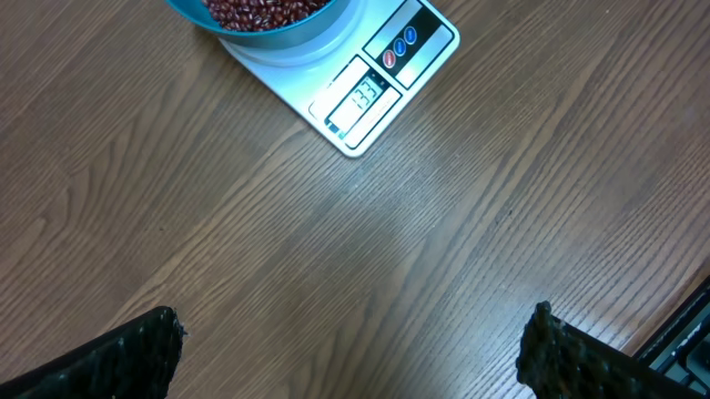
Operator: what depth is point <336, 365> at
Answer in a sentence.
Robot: Point <336, 365> sits about 32.9 cm away.
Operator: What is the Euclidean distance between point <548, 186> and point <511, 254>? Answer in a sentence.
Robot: The distance is about 7.1 cm.
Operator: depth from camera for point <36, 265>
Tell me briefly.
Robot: Depth: 34.4 cm.
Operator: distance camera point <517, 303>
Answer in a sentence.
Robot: That's 32.5 cm.
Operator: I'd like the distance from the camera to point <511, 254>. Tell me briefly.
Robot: 32.8 cm.
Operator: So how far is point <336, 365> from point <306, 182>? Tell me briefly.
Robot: 17.1 cm
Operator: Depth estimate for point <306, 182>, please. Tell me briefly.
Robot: Around 33.8 cm.
